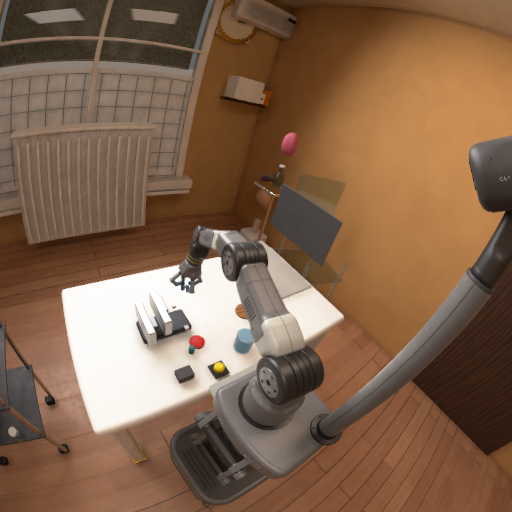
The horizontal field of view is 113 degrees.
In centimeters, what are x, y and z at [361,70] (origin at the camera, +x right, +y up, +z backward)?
(96.0, 168.8, -179.5)

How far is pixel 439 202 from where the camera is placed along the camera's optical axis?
159.8 centimetres

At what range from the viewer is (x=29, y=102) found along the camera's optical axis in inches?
52.23

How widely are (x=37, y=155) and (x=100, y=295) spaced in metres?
1.487

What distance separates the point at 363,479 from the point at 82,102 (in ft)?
11.995

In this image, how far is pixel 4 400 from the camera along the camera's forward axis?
47.3cm

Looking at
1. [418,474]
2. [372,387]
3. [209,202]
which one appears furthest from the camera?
[209,202]

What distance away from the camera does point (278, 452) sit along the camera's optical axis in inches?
18.22

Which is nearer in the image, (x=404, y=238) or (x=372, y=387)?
(x=372, y=387)

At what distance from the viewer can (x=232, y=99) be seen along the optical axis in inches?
98.08

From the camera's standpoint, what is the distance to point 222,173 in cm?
322.3

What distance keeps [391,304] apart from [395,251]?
18.95 inches

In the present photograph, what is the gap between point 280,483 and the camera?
42.56 inches

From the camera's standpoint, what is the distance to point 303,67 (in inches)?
88.89

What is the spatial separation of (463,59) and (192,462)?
3.090m

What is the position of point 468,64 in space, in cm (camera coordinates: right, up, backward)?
(158.8, 143.1, -107.3)

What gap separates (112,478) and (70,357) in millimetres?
849

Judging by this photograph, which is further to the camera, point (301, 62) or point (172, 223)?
point (172, 223)

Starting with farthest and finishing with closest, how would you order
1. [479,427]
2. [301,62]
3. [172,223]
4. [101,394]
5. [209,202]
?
[209,202]
[172,223]
[301,62]
[479,427]
[101,394]

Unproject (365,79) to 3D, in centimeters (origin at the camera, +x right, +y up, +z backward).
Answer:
(98.1, 158.2, -179.8)

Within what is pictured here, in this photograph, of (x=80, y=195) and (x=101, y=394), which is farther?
(x=80, y=195)

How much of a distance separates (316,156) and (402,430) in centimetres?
261.1

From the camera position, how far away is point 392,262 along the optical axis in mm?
2011
